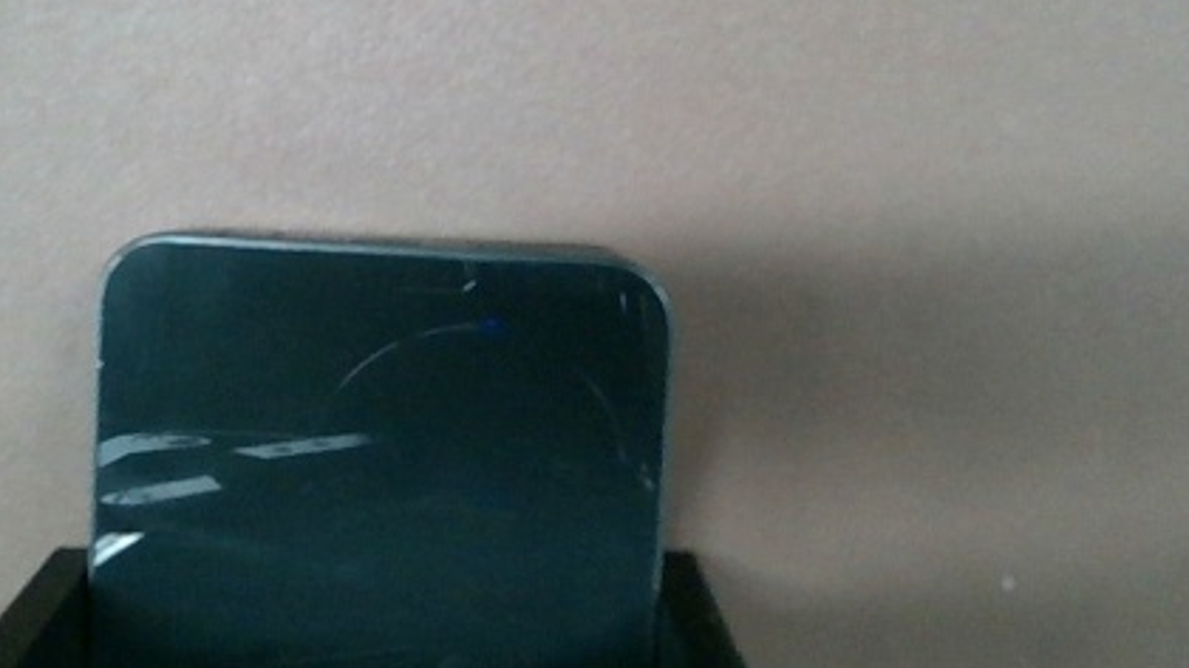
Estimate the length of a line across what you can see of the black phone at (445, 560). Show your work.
Actual size: about 7.2 cm
Opposite edges: (91, 546), (657, 569)
Size in pixels = sqrt((657 - 91)^2 + (569 - 546)^2) = 566 px
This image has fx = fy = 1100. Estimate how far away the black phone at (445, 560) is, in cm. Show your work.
Distance = focal length * actual size / size in pixels = 1100 * 7.2 / 566 = 14.0 cm
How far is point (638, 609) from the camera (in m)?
0.138
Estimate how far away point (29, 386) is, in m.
0.158
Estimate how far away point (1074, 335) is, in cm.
14.5
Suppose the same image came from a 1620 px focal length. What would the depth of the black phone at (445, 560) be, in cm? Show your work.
Distance = focal length * actual size / size in pixels = 1620 * 7.2 / 566 = 20.6 cm
